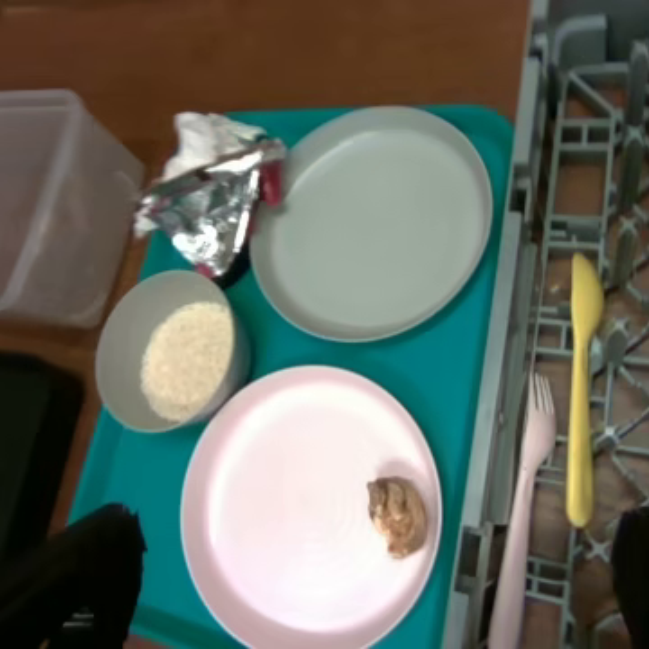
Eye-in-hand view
Question: If the robot's leftward approach in the camera view was meant to end in line with the foil wrapper, which error did it make, stopped short or overshot? Format: JSON
Answer: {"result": "stopped short"}

Question: If this image were displayed mirrored, would the foil wrapper show up on the right or left half? Format: JSON
Answer: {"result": "right"}

